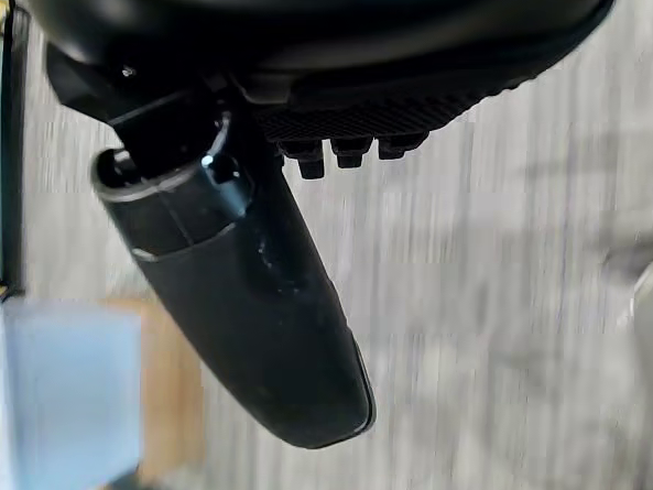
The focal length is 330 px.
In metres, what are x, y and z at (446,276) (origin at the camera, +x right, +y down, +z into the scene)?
(0.225, 0.061, 0.636)

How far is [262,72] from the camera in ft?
0.175

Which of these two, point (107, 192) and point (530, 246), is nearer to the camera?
point (107, 192)

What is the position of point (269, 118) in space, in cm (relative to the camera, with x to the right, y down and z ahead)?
(-1.2, -2.5, 6.7)

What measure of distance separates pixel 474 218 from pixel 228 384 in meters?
0.617

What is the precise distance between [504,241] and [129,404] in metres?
0.978

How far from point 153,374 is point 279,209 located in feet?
3.418

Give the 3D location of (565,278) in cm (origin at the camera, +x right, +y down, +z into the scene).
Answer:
(36.8, 5.2, 52.8)

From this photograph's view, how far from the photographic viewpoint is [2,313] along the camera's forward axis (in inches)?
25.55

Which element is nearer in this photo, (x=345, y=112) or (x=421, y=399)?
(x=345, y=112)

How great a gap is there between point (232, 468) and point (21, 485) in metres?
0.512

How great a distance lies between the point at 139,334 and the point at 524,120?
1001 mm

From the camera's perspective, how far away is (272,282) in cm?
6.1

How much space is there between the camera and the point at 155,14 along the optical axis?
0.142 ft

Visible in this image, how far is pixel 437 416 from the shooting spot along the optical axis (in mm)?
630

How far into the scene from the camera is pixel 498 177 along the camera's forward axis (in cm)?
59.3

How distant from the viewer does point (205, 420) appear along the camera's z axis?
103.3 centimetres

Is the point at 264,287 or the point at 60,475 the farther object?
the point at 60,475

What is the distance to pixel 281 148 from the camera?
0.320 ft

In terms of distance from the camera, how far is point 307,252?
0.067m

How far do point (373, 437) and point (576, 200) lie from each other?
586mm
